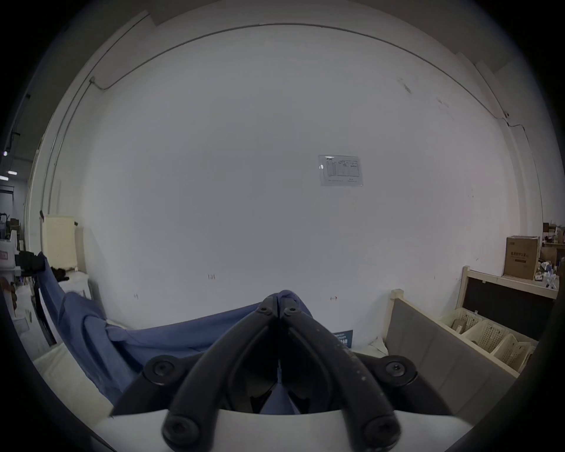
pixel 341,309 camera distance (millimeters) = 765
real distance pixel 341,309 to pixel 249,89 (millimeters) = 1357
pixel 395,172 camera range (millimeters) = 770
